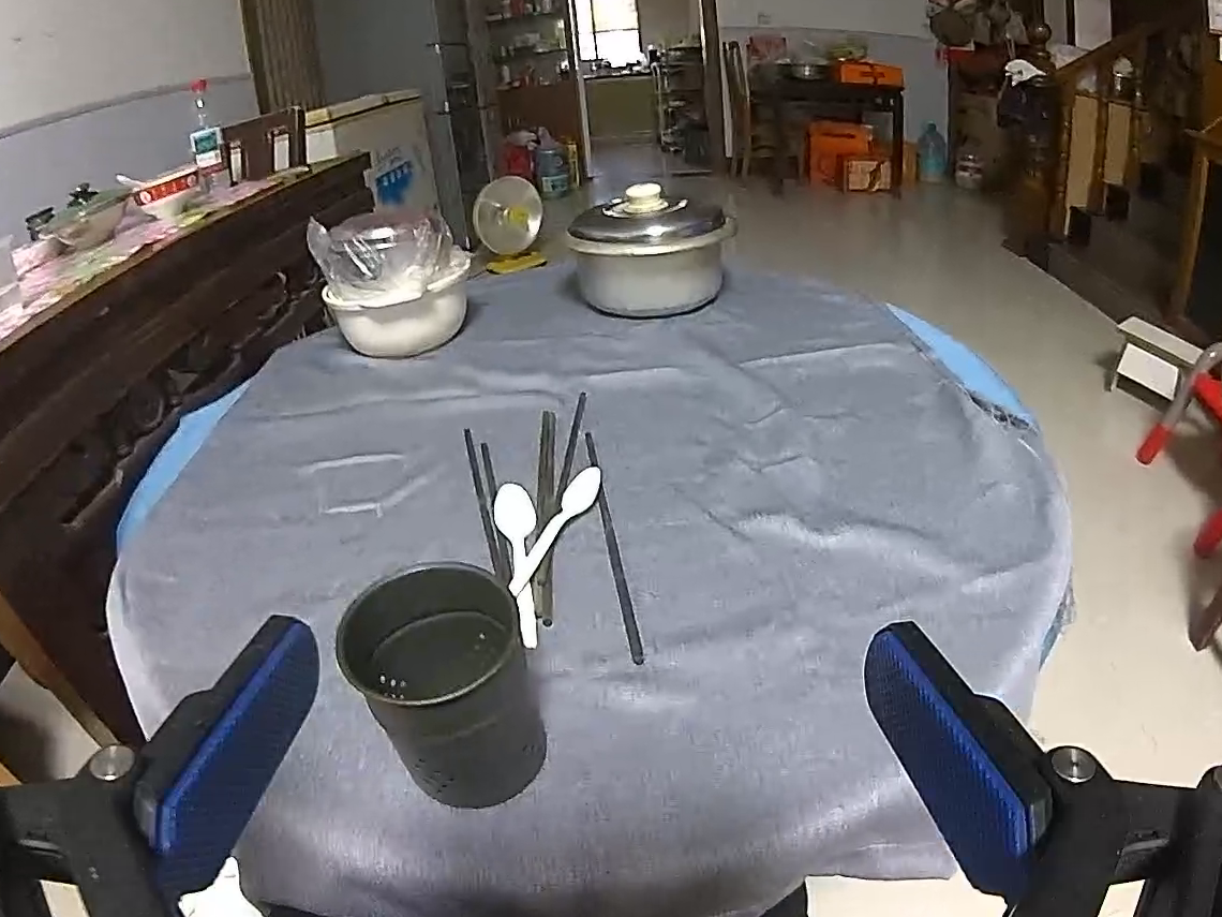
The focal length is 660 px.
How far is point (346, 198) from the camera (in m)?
1.046
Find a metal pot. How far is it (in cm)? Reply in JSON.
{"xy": [643, 251], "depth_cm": 70.1}
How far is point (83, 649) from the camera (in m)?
0.455
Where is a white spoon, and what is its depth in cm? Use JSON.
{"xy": [512, 507], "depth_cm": 46.6}
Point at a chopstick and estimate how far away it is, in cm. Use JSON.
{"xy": [614, 551], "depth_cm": 43.1}
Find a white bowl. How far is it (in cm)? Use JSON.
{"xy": [405, 328], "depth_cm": 71.2}
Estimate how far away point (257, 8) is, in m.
2.129
